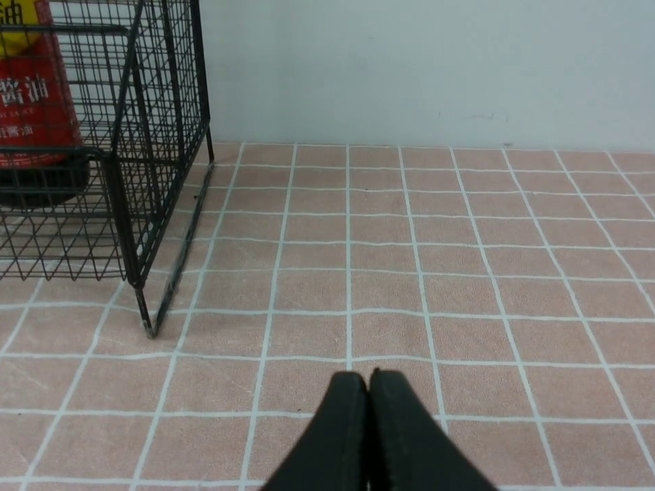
### How far back from the lens is the surface at (198,119)? A rough figure will do.
53 centimetres

### How far back from the lens is the surface at (591,44)? A rough figure will do.
53 centimetres

### How far back from the lens is the surface at (259,301)? A rough figure will do.
40 centimetres

### How far back from the lens is the surface at (115,379)? A rough figure will do.
34 centimetres

### How far back from the lens is the surface at (121,312)? A rough figure will do.
39 centimetres

### How far back from the lens is the surface at (196,346)? A rough figure will do.
36 centimetres

